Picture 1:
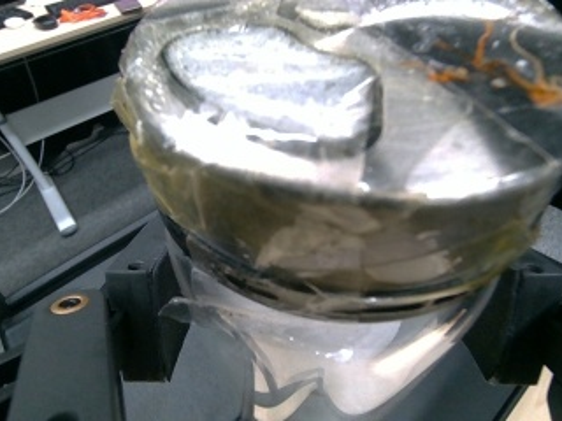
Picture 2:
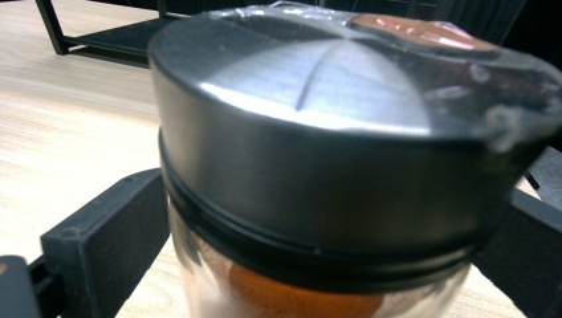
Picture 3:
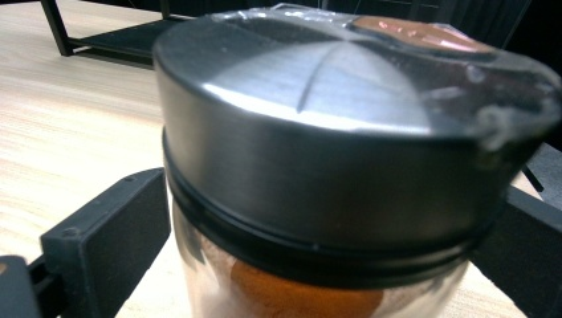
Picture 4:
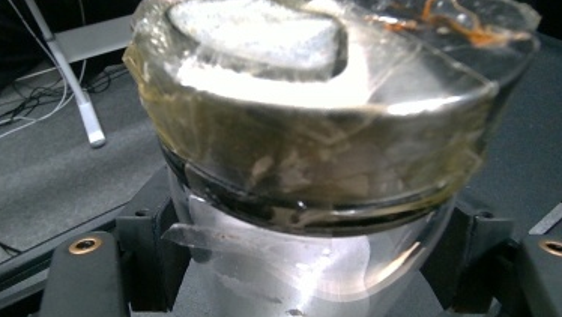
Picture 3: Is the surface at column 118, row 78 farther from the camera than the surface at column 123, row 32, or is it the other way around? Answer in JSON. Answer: {"value": "surface at column 123, row 32"}
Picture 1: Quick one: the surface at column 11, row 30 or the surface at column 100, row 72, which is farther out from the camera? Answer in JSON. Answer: {"value": "surface at column 100, row 72"}
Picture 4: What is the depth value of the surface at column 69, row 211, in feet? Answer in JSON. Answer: {"value_ft": 3.8}
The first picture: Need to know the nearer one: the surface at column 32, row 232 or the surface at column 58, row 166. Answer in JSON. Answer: {"value": "surface at column 32, row 232"}
